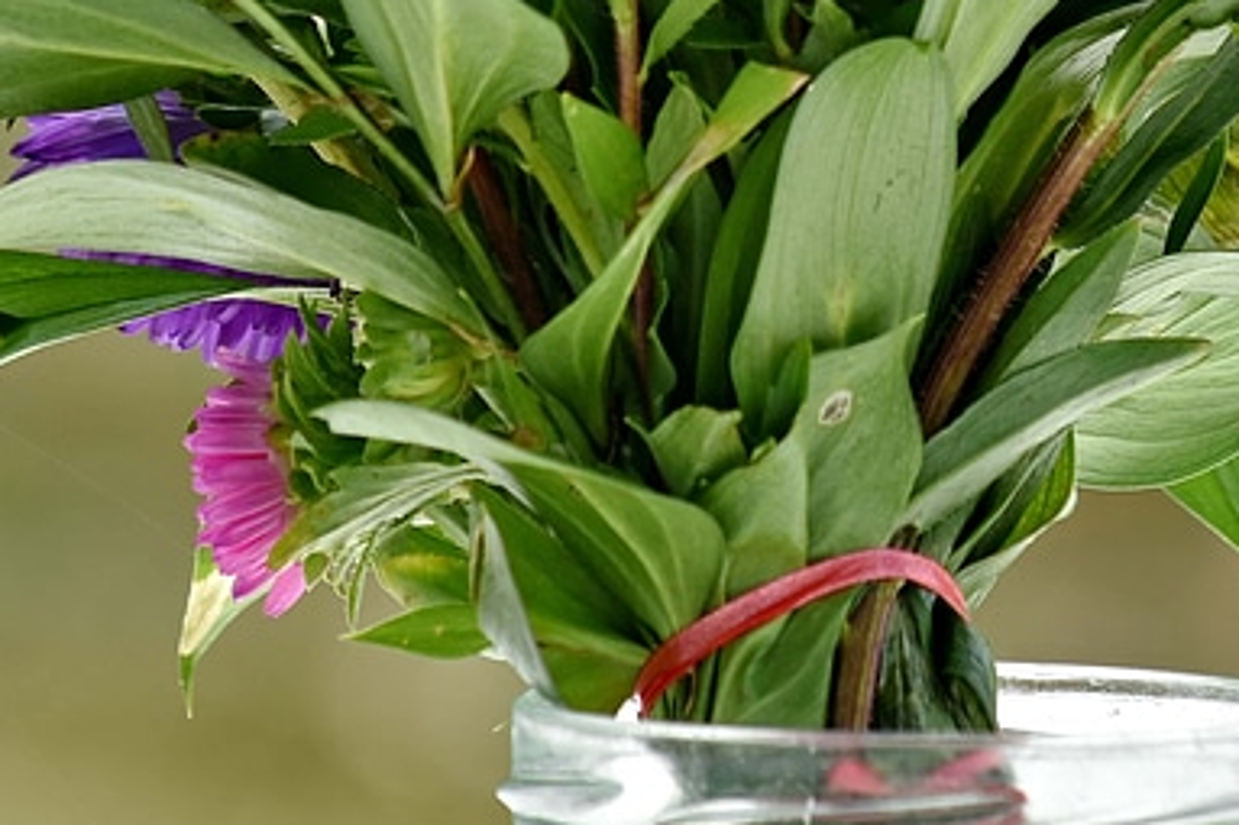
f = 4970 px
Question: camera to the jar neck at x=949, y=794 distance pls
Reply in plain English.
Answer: Measured from the camera, the jar neck at x=949, y=794 is 19.0 inches away.

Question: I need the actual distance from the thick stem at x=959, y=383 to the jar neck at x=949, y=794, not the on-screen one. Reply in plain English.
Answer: The thick stem at x=959, y=383 and the jar neck at x=949, y=794 are 1.7 inches apart.

